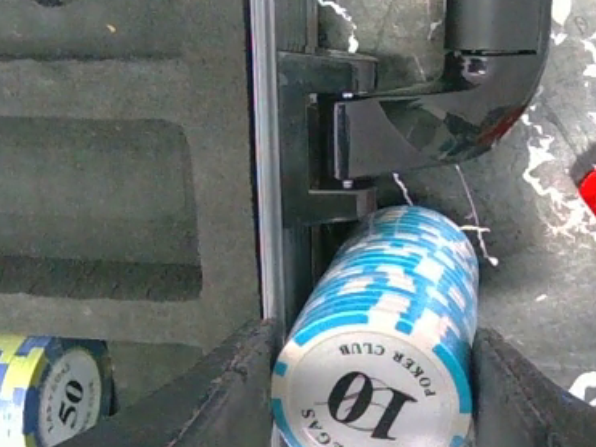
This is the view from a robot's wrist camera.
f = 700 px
Operator: By what amount is point <130, 65> deeper than point <503, 351> in cm? Reply in plain English.
Robot: It's 2.7 centimeters deeper.
Operator: Camera distance of point <10, 402> in cm? Reply in plain English.
Robot: It's roughly 16.3 centimeters from the lens.
Operator: Out of point <391, 420> and point <0, 190>, which one is the farther away? Reply in plain English.
Robot: point <0, 190>
Operator: Depth reading at point <280, 140> in cm? Reply in plain English.
Robot: Somewhere near 14.4 centimeters.
Operator: At what distance from the camera does point <368, 150> appear in cm? Reply in plain English.
Robot: I'd estimate 15.0 centimeters.
